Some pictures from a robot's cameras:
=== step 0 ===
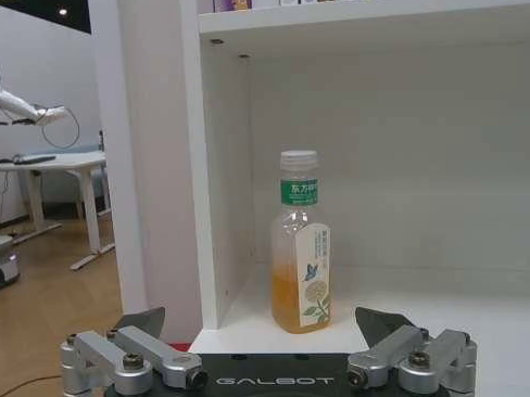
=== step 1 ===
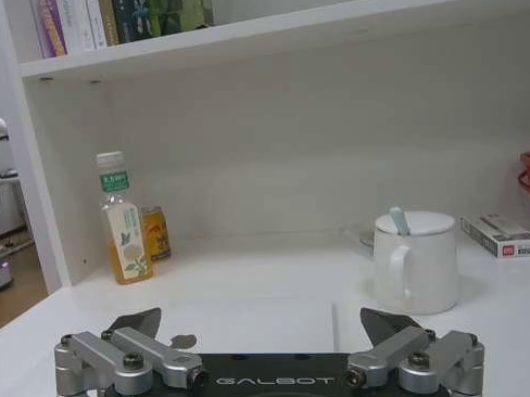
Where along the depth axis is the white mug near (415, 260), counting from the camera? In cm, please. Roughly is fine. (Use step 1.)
roughly 45 centimetres
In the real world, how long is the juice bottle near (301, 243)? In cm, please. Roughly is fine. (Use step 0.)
roughly 20 centimetres
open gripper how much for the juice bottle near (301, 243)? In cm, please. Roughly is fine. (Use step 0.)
roughly 6 centimetres
